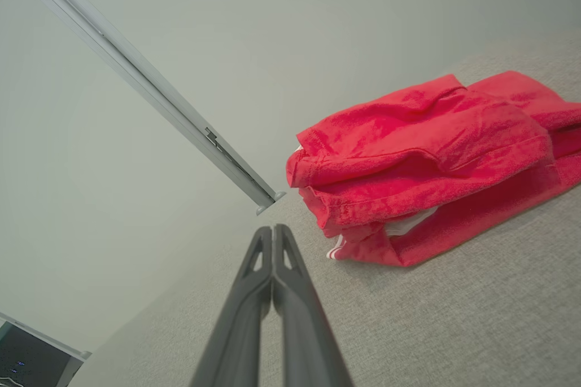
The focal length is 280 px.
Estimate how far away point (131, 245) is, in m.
0.87
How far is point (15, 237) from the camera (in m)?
0.82
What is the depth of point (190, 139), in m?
0.72
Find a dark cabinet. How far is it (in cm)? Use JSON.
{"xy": [26, 360], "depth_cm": 164.4}
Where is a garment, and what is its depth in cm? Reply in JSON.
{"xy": [443, 157], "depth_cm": 17.0}
